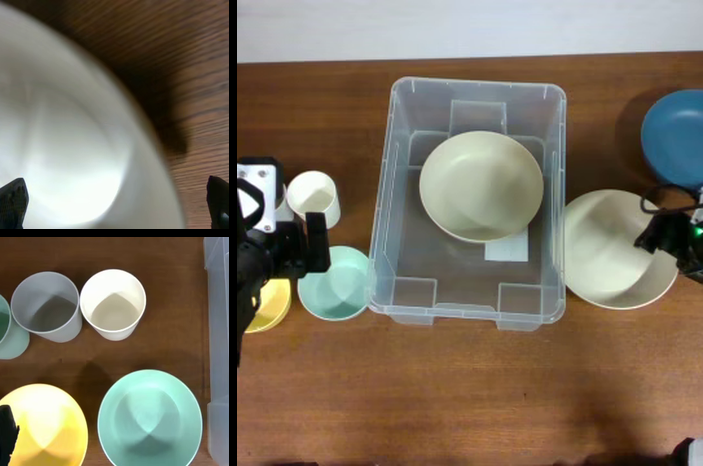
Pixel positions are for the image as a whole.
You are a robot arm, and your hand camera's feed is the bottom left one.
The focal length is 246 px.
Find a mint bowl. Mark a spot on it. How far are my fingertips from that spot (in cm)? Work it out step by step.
Where the fingertips would meet: at (133, 417), depth ≈ 9.5 cm
Mint bowl: at (150, 416), depth ≈ 32.5 cm
Forward = object depth − fingertip depth = 32.5 − 9.5 = 23.0 cm
Right of the fingertips ≈ 2.0 cm
Down from the fingertips ≈ 8.0 cm
Straight-line distance = √(forward² + right² + down²) = √(23.0² + 2.0² + 8.0²) = 24.4 cm
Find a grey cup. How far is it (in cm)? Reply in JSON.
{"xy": [47, 306], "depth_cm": 34.6}
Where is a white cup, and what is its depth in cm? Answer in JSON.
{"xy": [112, 303], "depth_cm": 35.8}
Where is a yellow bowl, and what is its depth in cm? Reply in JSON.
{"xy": [44, 420], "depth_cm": 31.9}
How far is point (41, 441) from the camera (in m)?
0.312
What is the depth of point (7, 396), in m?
0.283
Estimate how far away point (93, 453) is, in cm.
31.0
